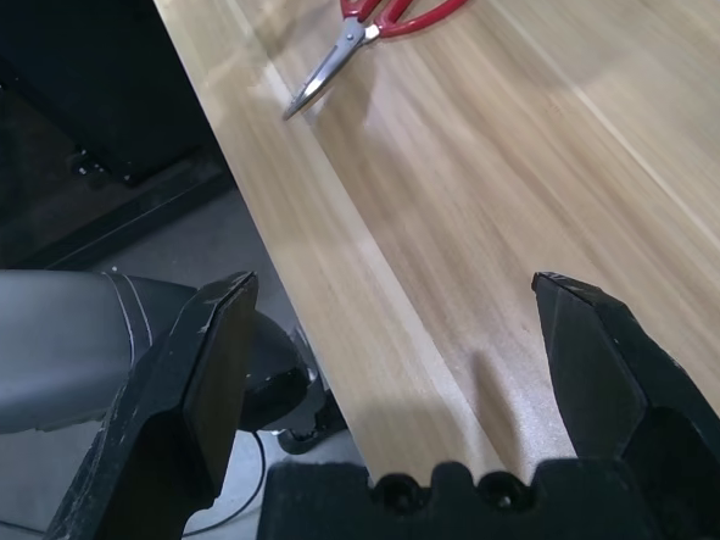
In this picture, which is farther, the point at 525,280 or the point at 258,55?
the point at 258,55

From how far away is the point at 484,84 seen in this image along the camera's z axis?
0.886 feet

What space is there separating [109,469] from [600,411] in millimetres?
85

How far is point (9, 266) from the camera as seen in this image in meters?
1.042

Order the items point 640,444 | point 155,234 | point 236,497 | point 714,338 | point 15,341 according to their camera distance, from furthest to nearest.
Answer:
point 155,234
point 236,497
point 15,341
point 714,338
point 640,444

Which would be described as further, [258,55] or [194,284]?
[194,284]

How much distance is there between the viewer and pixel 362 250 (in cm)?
25.0

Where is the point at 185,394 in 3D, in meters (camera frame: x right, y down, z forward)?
(-0.030, 0.021, 0.082)

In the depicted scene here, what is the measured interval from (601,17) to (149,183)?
3.214 ft

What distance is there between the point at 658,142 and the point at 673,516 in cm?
21.5

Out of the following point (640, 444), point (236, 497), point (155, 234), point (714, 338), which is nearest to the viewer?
point (640, 444)

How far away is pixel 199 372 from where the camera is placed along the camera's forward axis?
8.7cm

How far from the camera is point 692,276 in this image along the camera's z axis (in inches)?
8.33

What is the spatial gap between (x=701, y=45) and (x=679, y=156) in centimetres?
7.0

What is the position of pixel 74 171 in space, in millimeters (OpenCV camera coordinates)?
(-570, -198, 948)

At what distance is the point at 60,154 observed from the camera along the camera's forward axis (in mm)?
1132

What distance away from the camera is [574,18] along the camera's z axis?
10.74 inches

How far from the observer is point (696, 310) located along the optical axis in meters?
0.206

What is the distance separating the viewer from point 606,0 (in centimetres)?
27.3

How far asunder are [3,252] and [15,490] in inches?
19.78

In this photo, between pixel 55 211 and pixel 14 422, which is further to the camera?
pixel 55 211

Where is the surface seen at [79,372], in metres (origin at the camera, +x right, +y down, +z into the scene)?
(-0.173, 0.063, 0.295)

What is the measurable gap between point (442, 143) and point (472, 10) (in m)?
0.097
